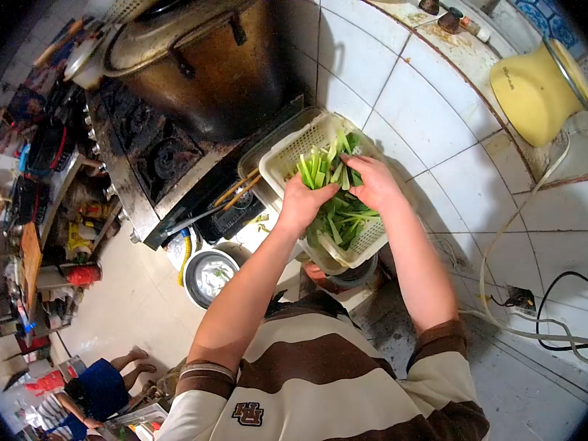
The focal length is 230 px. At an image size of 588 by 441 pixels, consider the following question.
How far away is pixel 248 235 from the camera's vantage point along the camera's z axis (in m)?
0.572

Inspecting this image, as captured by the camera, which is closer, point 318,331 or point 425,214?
point 318,331

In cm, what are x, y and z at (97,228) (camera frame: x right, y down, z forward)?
(-147.3, 3.8, 121.6)

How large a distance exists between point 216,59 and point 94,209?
1.690 meters

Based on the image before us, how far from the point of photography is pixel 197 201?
0.534 m

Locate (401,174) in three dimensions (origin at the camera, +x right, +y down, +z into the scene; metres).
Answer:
(0.238, -0.105, 0.456)

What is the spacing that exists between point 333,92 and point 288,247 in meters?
0.347

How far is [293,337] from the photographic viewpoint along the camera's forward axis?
0.342 meters

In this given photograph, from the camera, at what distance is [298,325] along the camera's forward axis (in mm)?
371

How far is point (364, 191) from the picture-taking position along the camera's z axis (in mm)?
384

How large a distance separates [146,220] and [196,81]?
378 mm

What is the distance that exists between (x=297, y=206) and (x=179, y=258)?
435 mm

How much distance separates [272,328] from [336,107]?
49.4 cm

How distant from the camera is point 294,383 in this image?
23.4cm

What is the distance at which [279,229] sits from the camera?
35.1 cm

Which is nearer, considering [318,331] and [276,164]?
[318,331]

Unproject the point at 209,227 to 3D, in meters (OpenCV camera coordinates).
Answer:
(-0.224, 0.017, 0.571)

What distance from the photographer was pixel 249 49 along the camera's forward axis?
9.41 inches

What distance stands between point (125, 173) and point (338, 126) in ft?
1.885

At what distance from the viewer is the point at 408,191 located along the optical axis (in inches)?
18.23
